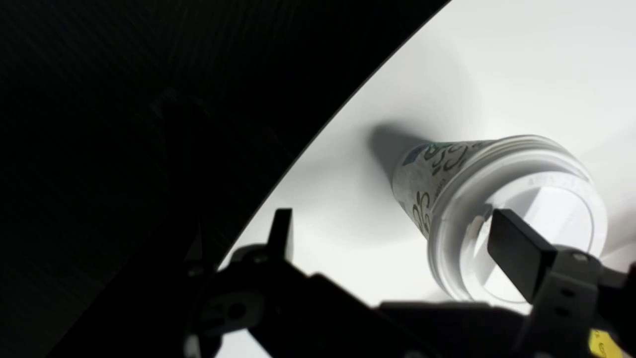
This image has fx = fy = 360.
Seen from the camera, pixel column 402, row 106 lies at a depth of 0.272 m.
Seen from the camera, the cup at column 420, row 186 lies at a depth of 0.213 m.
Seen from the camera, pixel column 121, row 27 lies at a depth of 0.905 m.
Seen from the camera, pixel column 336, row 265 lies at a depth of 0.295 m.
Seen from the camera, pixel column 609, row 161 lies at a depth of 0.305 m.
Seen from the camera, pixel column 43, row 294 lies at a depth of 1.032 m.
